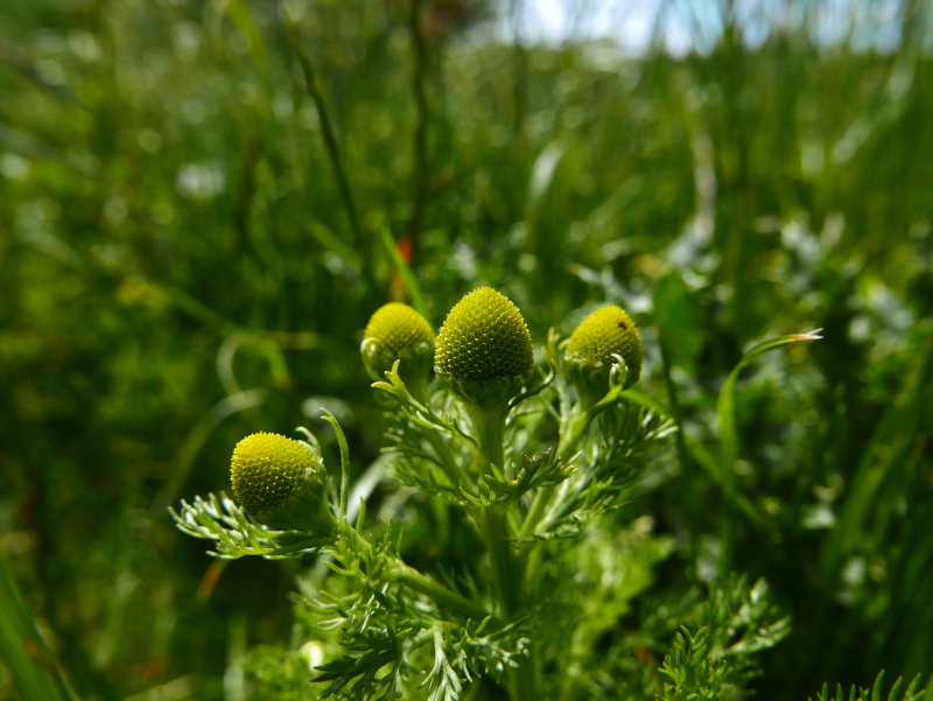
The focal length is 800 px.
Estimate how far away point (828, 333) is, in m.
0.127
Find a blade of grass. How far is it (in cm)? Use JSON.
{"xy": [732, 434], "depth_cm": 8.6}
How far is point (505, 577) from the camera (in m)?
0.074
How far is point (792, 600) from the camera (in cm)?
10.2
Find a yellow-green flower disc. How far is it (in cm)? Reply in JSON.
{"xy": [484, 348], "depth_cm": 6.4}
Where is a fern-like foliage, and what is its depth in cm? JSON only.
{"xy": [240, 531], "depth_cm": 6.8}
